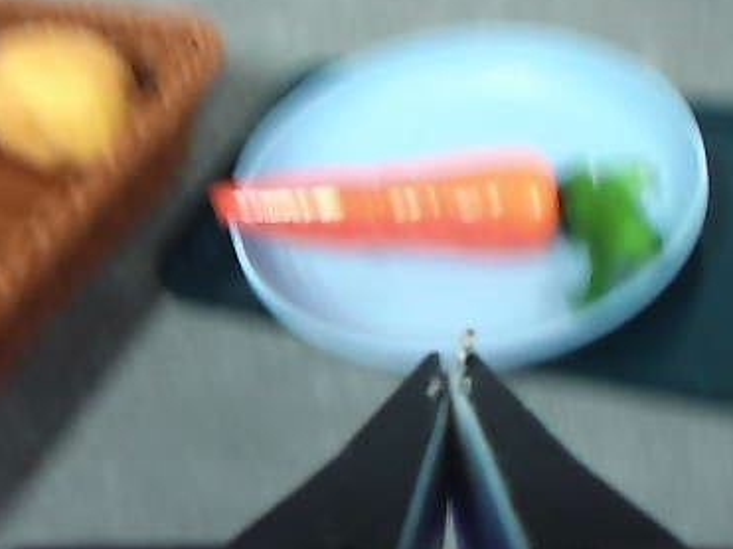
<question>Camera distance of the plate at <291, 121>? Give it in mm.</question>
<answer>421</answer>
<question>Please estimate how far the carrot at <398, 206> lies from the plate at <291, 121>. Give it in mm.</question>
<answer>96</answer>
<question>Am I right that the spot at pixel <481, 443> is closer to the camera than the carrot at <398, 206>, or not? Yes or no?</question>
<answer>yes</answer>
